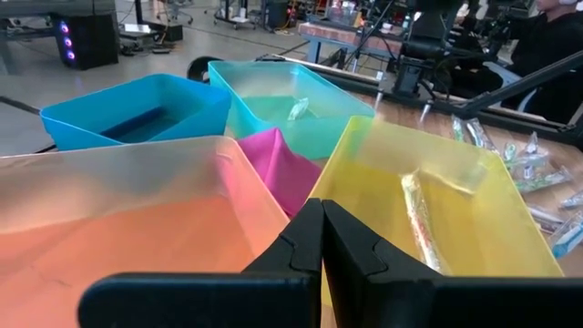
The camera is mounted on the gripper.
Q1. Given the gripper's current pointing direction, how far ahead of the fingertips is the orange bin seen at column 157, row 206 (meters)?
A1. around 0.195 m

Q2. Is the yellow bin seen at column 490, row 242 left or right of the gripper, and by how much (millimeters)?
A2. 216 mm right

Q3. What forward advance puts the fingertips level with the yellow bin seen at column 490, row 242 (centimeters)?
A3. around 19.0 cm

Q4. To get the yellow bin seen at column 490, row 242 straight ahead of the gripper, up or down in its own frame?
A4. down

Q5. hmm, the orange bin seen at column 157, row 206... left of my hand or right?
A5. left

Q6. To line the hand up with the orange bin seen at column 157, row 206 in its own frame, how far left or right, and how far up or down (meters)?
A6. 0.162 m left, 0.098 m down

